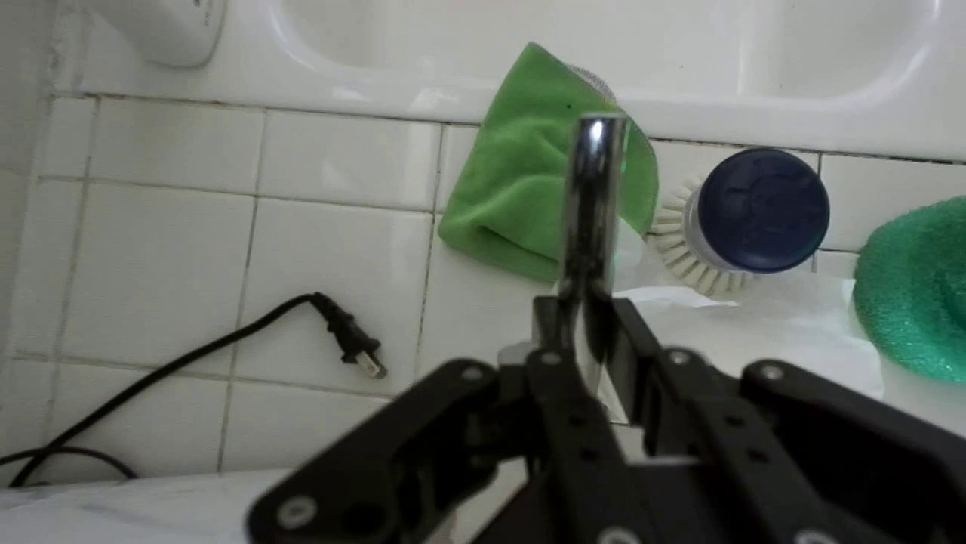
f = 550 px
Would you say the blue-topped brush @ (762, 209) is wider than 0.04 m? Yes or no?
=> yes
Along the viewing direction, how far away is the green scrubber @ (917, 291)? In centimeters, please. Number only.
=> 28.1
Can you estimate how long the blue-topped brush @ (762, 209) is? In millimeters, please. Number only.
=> 91
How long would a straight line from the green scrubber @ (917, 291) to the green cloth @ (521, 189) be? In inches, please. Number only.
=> 8.2
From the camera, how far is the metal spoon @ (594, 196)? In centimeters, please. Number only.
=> 16.9
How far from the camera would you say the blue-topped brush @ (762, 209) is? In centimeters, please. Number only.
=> 25.1
